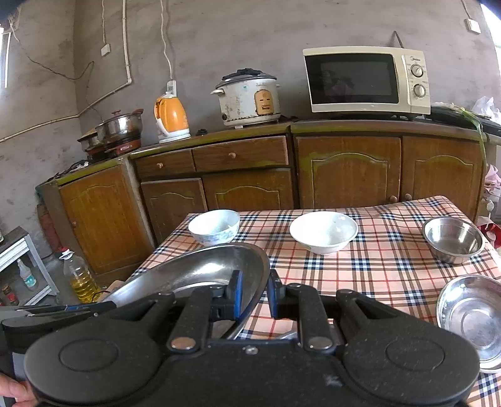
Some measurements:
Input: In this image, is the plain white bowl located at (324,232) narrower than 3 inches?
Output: Nope
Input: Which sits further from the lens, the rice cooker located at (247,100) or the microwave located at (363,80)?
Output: The rice cooker
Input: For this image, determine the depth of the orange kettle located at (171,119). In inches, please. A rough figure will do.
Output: 39 inches
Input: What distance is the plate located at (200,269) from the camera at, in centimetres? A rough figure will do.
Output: 22 centimetres
